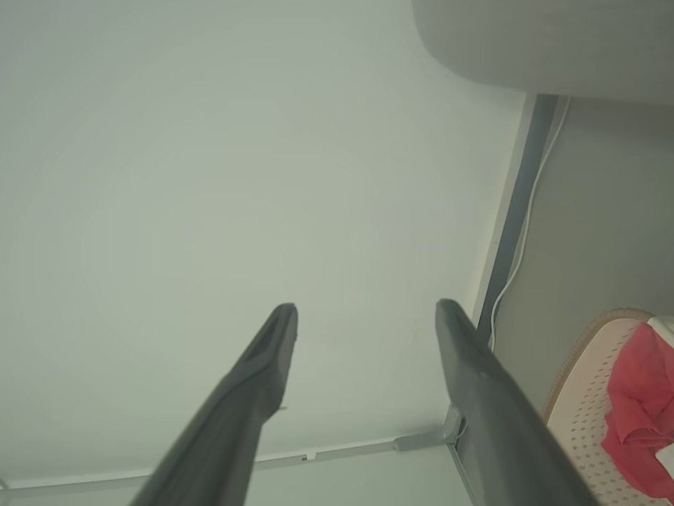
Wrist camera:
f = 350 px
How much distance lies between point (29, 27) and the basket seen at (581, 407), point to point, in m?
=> That's roughly 0.931 m.
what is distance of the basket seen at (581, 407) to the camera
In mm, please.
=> About 448 mm.
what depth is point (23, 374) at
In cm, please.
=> Maybe 73.3 cm.
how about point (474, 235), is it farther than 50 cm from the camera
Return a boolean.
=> True
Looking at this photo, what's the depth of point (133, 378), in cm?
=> Point (133, 378) sits about 77.8 cm away.
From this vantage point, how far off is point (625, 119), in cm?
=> The depth is 49.6 cm.
